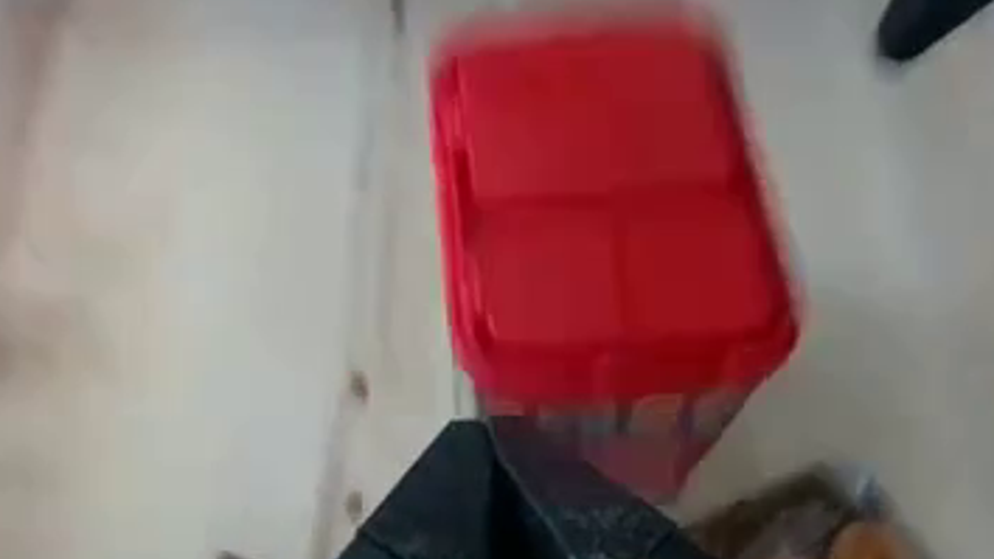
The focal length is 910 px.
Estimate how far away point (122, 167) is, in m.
0.240
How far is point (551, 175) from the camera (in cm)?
13.2
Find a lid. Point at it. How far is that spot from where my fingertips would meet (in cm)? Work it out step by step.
Where the fingertips would meet: at (474, 458), depth: about 11.0 cm
Lid: at (619, 290), depth: about 12.3 cm
Forward = object depth - fingertip depth = 12.3 - 11.0 = 1.3 cm
Right of the fingertips: about 2.1 cm
Down from the fingertips: about -2.0 cm
Straight-line distance = sqrt(forward^2 + right^2 + down^2) = sqrt(1.3^2 + 2.1^2 + (-2.0)^2) = 3.2 cm
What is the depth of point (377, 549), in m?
0.071
